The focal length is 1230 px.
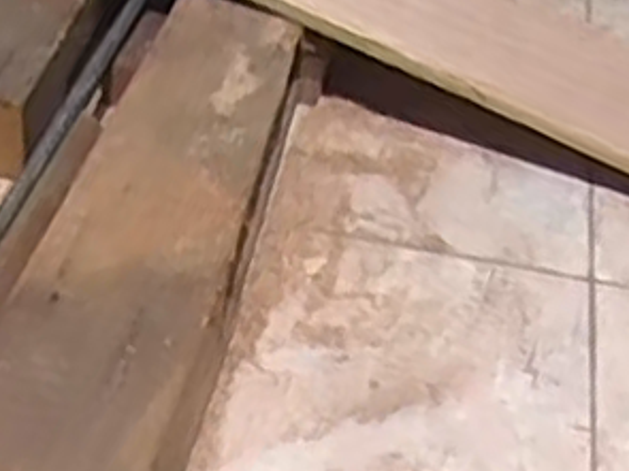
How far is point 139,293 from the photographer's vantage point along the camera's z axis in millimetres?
716

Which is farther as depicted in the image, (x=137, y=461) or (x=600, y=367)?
(x=600, y=367)

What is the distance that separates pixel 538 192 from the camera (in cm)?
93.9

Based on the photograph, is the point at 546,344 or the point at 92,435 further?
the point at 546,344

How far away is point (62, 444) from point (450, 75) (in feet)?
1.394

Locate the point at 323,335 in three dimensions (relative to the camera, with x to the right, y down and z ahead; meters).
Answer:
(0.006, 0.066, 0.816)

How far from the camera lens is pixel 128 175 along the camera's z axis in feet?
2.569

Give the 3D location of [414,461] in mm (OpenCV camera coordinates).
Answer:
(60, 137, 751)

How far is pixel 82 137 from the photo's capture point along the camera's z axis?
0.864 meters

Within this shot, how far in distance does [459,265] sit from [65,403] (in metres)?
0.327

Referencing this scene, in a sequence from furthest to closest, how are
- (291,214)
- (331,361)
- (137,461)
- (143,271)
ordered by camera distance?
(291,214) → (331,361) → (143,271) → (137,461)

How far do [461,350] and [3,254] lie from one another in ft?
0.992

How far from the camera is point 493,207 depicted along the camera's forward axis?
36.24 inches

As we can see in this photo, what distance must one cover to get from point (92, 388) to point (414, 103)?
1.280 ft

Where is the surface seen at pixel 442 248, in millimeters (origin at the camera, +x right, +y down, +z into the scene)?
(91, 9, 887)

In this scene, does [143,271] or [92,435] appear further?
[143,271]

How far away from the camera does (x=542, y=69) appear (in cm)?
95.7

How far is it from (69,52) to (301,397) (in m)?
0.338

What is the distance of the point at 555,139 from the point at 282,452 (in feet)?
1.119

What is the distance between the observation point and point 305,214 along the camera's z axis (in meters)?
0.895

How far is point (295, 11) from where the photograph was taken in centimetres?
92.4

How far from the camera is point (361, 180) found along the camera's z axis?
0.929 meters

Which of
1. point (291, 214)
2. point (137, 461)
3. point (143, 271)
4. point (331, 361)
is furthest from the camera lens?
point (291, 214)
